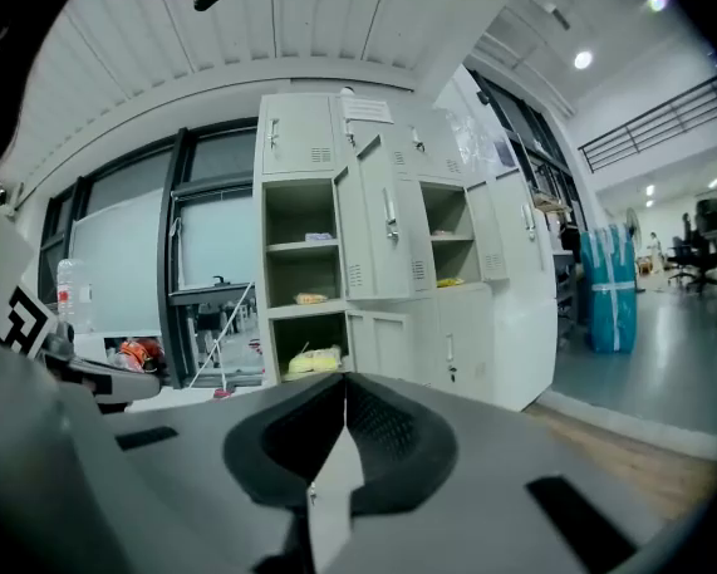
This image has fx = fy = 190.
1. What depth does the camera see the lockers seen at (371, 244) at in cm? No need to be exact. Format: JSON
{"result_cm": 49}
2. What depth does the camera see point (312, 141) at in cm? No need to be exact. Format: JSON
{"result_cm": 58}
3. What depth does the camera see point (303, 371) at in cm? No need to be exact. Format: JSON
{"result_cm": 60}
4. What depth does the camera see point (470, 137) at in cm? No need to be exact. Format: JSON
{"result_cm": 83}
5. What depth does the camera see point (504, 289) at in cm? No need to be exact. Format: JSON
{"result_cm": 71}
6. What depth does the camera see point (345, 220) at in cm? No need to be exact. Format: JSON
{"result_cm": 58}
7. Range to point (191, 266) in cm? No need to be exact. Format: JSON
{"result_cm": 110}
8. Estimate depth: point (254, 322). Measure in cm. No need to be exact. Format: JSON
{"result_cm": 127}
